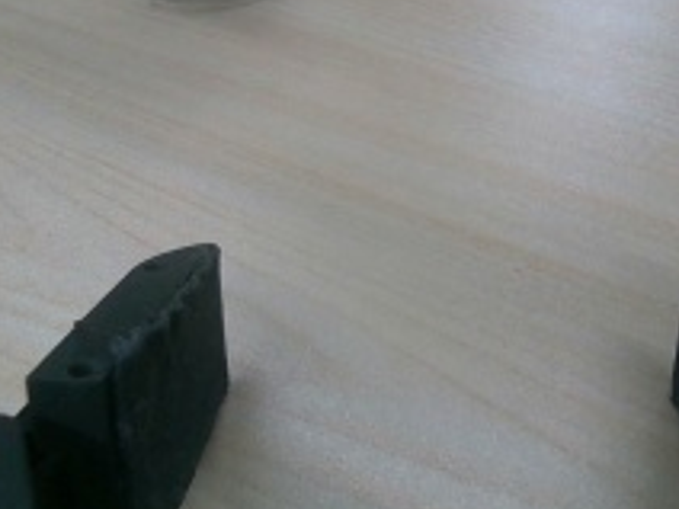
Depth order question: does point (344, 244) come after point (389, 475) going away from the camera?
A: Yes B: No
A: Yes
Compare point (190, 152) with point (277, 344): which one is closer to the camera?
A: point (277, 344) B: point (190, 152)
A: point (277, 344)
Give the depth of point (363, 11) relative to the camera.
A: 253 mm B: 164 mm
B: 164 mm
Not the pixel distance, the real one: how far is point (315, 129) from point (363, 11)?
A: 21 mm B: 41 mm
B: 41 mm
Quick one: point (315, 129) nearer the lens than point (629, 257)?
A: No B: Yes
A: No
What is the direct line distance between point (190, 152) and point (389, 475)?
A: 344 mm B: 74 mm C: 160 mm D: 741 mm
B: 74 mm
